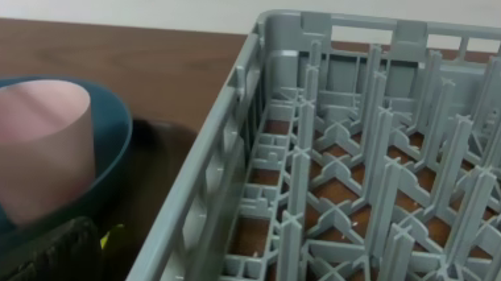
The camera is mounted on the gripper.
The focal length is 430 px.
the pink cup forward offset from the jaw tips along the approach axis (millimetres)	135
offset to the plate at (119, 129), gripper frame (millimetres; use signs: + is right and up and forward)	[-142, -93, 221]
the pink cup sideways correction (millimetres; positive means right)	-156
